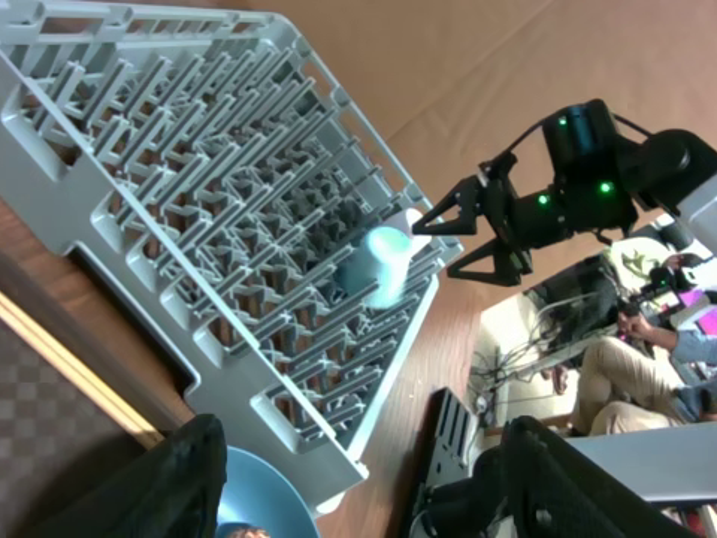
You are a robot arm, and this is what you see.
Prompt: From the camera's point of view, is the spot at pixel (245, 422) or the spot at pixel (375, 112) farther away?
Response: the spot at pixel (375, 112)

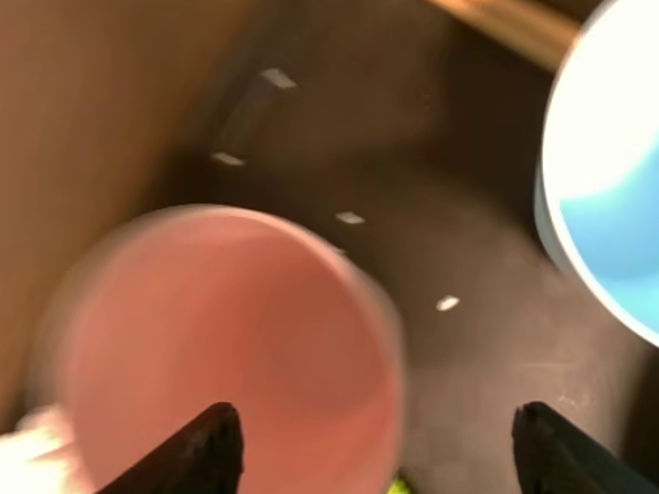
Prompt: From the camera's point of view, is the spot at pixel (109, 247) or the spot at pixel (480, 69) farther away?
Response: the spot at pixel (109, 247)

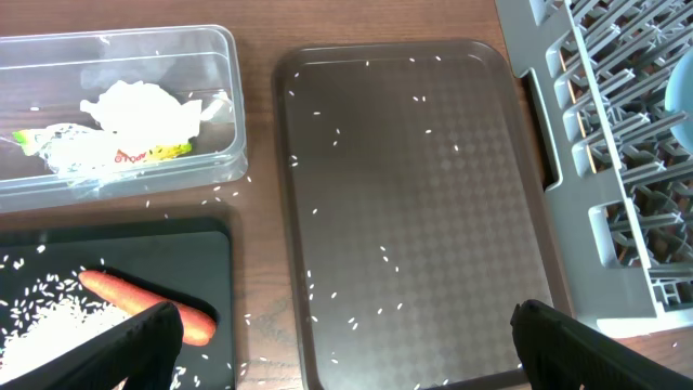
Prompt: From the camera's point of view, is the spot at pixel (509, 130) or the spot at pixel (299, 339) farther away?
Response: the spot at pixel (509, 130)

